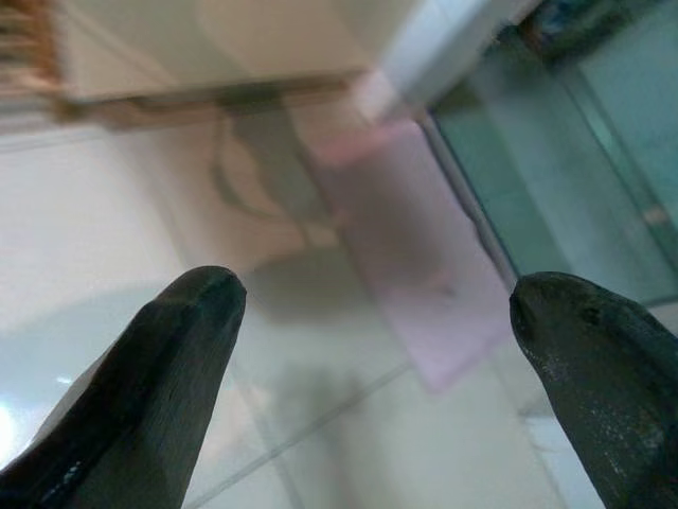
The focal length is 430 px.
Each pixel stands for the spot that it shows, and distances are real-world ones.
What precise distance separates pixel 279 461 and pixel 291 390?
0.361 feet

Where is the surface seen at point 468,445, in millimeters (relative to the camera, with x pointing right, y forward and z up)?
(251, 839, -386)

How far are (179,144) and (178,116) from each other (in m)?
0.058

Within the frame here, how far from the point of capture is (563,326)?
0.261 ft

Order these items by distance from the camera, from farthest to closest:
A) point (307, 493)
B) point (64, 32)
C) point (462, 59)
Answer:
point (462, 59)
point (307, 493)
point (64, 32)

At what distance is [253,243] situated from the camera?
2.635 ft

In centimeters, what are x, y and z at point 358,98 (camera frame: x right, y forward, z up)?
(3.9, 94.9, 33.4)

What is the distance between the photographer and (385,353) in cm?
82.7

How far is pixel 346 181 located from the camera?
0.884 meters

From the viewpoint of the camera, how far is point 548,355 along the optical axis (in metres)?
0.087

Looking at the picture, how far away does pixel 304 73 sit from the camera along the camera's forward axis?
83.1 cm

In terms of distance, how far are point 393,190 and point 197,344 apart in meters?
0.871

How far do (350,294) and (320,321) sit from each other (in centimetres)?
8.0

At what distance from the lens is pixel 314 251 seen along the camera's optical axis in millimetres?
829

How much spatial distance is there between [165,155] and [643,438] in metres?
0.836

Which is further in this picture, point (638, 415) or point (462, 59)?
point (462, 59)

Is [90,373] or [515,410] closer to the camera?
[90,373]

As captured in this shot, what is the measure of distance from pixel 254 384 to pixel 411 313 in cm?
34.7

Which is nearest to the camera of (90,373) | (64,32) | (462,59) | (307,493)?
(90,373)

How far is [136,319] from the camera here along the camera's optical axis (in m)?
0.071

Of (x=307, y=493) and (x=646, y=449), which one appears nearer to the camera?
(x=646, y=449)

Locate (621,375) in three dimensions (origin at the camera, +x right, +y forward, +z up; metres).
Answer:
(0.043, 0.066, -0.020)

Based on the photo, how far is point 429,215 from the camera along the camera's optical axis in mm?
945
